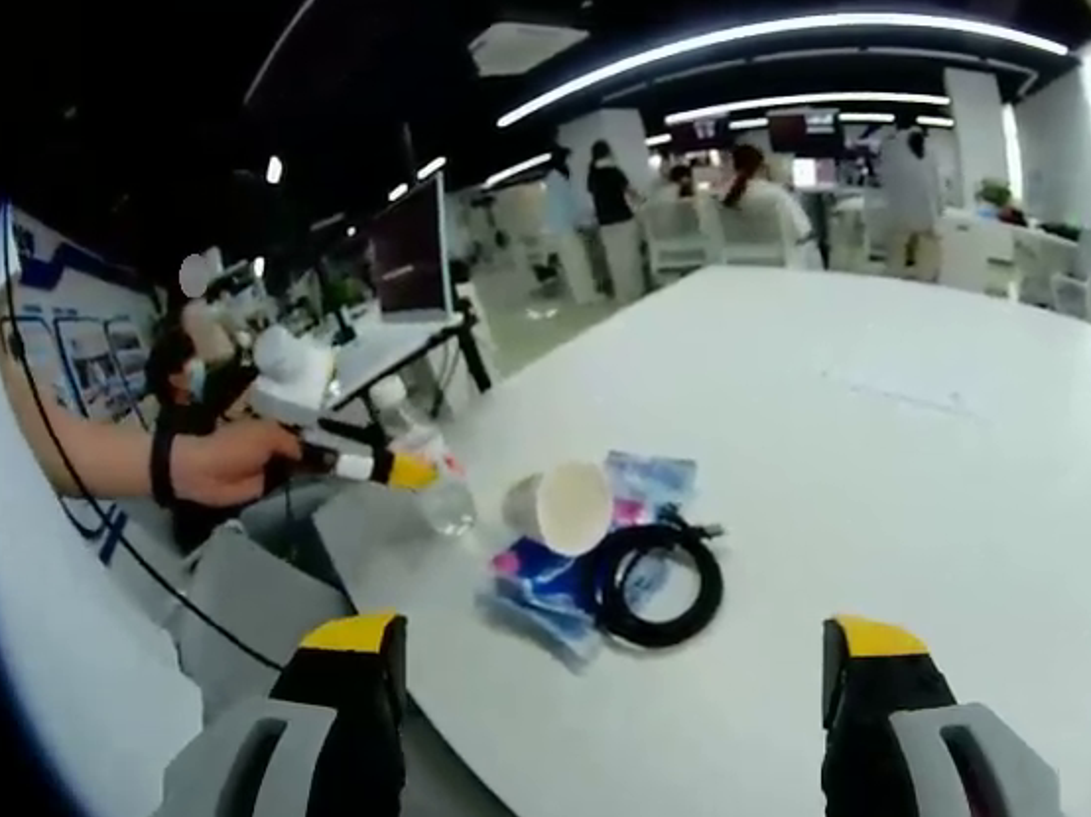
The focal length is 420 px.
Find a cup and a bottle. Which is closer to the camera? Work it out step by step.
Cup: at (560, 504), depth ≈ 29.8 cm
Bottle: at (448, 502), depth ≈ 39.0 cm
Compare the depths: 29.8 < 39.0
Answer: cup
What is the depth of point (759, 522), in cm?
34.1
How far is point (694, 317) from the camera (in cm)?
80.2
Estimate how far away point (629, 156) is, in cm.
412.2
